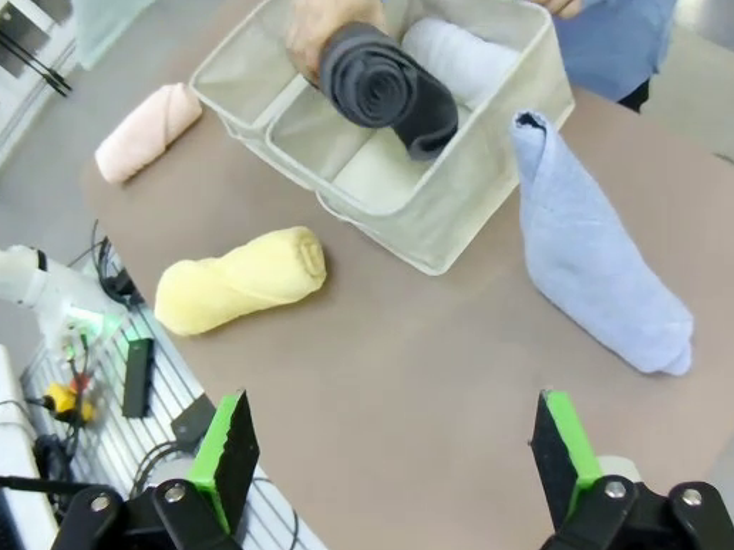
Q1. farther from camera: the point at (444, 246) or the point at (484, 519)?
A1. point at (444, 246)

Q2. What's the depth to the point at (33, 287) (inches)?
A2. 33.4

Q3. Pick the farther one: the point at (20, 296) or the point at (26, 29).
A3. point at (26, 29)

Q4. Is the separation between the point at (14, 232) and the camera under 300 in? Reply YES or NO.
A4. YES

